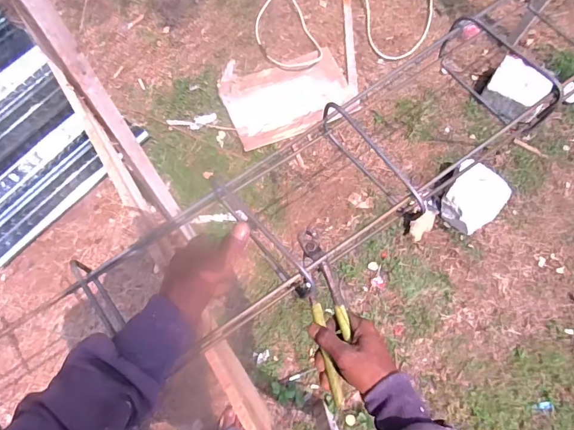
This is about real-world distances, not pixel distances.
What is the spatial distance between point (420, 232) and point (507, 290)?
1.106 ft

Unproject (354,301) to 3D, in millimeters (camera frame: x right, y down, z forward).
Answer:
(223, 286, 1382)

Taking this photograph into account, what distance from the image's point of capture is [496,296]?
1408mm

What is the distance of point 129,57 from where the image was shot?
1.690 metres

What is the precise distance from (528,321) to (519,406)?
10.53 inches

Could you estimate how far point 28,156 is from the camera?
150.8 cm

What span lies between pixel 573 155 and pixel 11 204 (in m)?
2.078

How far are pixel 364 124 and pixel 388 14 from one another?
53.7 centimetres

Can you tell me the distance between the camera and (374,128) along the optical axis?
5.333 feet

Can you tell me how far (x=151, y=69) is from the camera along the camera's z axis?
167.2cm

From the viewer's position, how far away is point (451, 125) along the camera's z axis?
161.7cm

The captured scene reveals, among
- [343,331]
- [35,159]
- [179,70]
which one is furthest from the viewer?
[179,70]

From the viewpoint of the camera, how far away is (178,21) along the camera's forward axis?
1.740 m

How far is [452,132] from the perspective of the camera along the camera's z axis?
1601 millimetres

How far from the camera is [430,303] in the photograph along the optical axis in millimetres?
1390

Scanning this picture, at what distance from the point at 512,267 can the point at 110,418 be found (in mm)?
1442

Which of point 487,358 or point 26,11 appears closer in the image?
point 26,11

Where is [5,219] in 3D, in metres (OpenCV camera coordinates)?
(-0.997, 0.015, 1.436)

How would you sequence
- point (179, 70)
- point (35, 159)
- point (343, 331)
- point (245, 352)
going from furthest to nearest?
point (179, 70)
point (35, 159)
point (245, 352)
point (343, 331)

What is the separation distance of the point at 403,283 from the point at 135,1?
158.2 cm

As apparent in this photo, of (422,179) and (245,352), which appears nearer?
(245,352)

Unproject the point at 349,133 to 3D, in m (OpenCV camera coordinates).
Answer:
(0.237, -0.313, 1.604)
